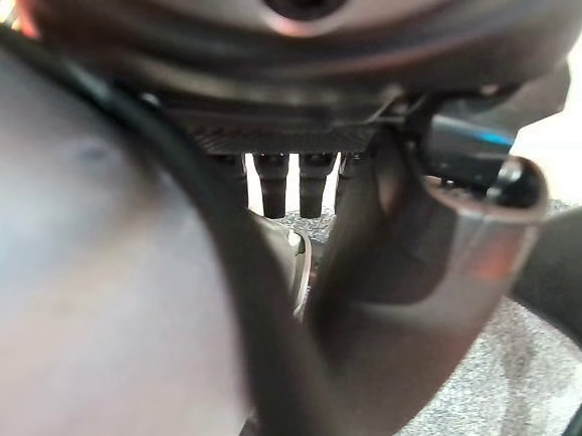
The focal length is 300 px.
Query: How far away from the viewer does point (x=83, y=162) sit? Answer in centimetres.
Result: 7cm
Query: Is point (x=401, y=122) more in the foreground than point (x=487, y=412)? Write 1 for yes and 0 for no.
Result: 1
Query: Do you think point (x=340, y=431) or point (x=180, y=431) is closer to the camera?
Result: Point (x=180, y=431)
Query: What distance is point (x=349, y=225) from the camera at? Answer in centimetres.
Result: 8cm
